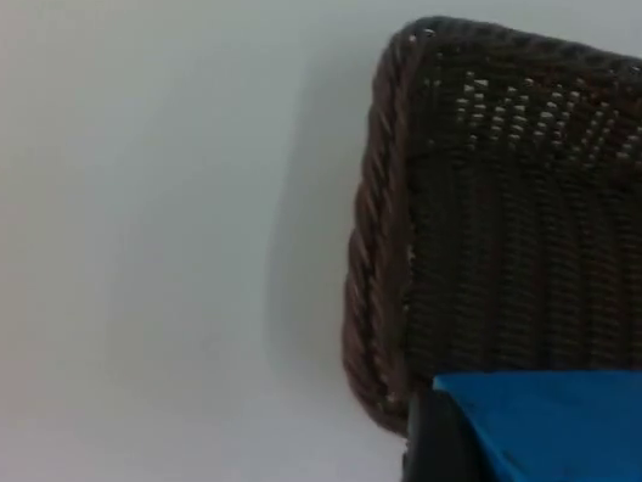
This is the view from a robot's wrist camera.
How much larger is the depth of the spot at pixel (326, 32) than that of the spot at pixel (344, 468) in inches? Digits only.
3.4
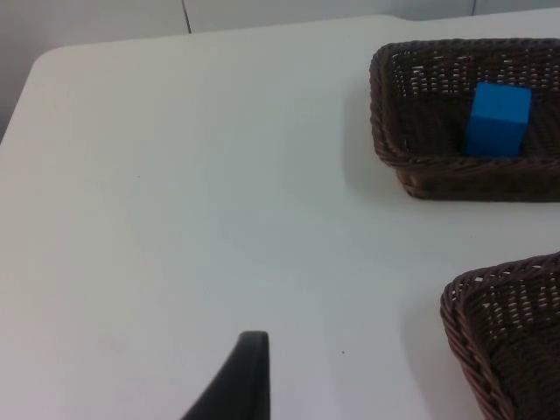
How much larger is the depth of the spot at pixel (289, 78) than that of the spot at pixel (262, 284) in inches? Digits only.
7.7
